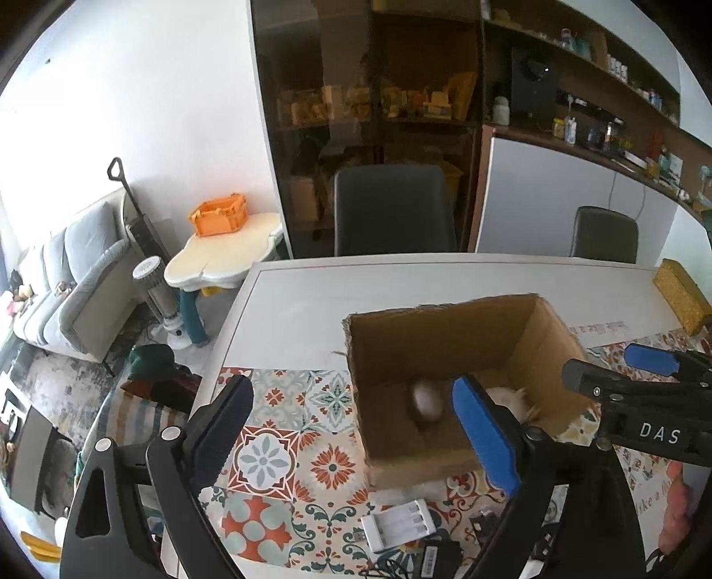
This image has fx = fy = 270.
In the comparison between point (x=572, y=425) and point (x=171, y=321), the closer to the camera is point (x=572, y=425).
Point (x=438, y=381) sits 14 inches from the camera.
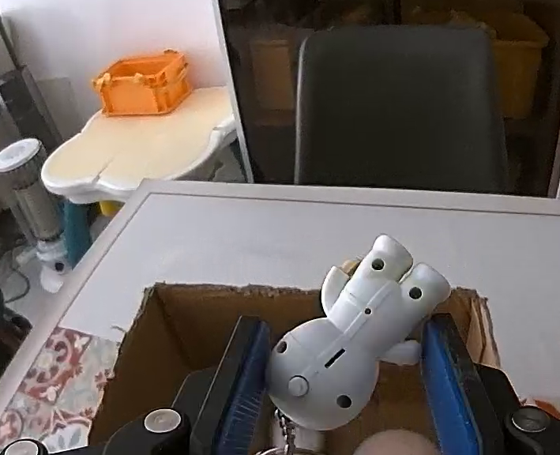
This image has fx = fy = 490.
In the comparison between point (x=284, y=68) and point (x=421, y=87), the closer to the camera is point (x=421, y=87).
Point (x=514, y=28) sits 42 inches from the camera.
